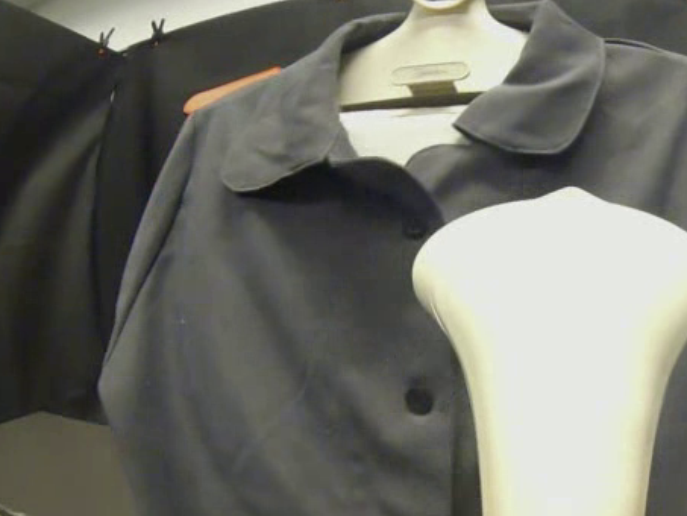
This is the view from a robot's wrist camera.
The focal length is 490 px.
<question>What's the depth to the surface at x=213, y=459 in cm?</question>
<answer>28.5 cm.</answer>
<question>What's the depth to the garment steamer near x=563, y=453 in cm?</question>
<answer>9.2 cm.</answer>
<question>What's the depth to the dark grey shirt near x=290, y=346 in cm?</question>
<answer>27.2 cm.</answer>
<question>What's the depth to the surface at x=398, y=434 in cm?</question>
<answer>23.2 cm.</answer>
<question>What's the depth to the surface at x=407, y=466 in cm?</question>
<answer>22.8 cm.</answer>
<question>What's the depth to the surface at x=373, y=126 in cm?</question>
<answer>28.9 cm.</answer>
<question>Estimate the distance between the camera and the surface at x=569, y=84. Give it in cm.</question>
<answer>23.6 cm.</answer>
